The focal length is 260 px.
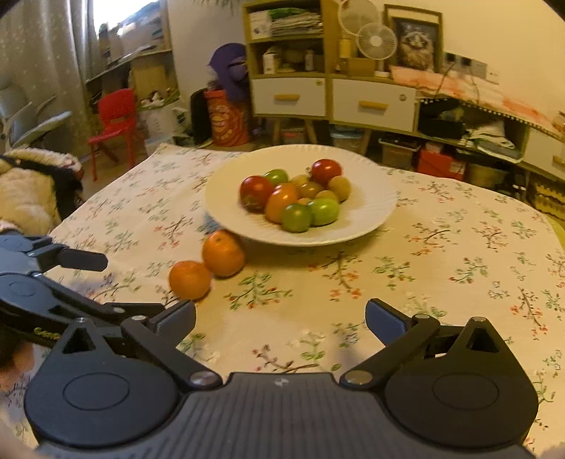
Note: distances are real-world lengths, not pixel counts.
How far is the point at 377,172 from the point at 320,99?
36.40 inches

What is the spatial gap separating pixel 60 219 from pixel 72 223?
0.647 feet

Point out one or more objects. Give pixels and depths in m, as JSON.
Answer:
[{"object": "red chair", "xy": [115, 122], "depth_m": 1.364}, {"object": "plate", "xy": [367, 208], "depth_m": 0.260}, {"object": "table stand drawers", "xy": [373, 104], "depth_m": 0.955}, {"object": "oranges", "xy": [190, 280], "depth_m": 0.206}]

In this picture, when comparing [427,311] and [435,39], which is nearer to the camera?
[427,311]

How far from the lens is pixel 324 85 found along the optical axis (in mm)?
989

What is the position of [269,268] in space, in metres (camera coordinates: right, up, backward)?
(-0.011, -0.026, -0.242)

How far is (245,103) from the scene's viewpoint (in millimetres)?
1312

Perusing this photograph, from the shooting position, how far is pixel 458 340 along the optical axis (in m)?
0.065

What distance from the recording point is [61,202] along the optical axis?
461mm

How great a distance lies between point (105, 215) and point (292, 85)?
1.011 metres

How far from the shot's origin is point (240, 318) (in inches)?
8.01

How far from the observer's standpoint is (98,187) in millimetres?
1255

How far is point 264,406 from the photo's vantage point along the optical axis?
1.87 inches

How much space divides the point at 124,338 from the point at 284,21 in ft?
4.116

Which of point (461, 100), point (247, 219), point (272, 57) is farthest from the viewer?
point (272, 57)

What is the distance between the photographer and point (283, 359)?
17.3 centimetres

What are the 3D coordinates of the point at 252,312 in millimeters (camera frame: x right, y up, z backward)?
(-23, -58, -207)

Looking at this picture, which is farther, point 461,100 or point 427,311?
point 461,100
